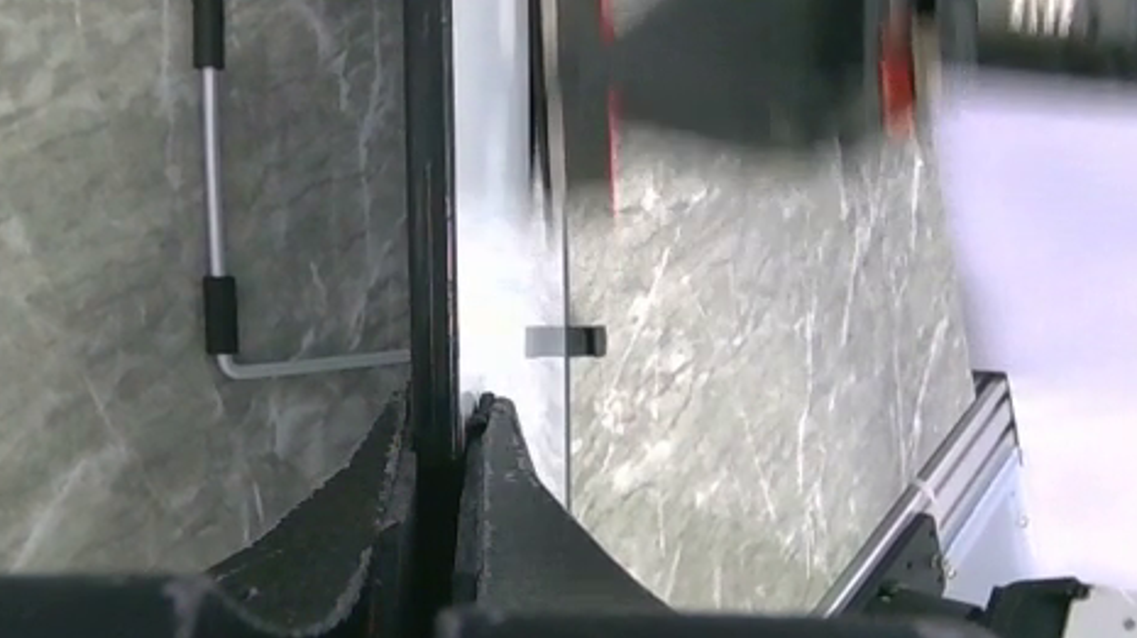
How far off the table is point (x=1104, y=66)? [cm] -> 22.8
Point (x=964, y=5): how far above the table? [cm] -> 21.0
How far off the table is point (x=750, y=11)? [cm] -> 16.7
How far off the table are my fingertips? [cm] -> 19.0
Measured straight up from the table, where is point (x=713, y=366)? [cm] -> 0.0
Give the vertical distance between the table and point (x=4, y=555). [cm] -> 0.0
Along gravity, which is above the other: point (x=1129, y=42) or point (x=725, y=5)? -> point (x=1129, y=42)
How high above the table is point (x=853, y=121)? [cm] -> 18.9
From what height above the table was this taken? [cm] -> 30.3
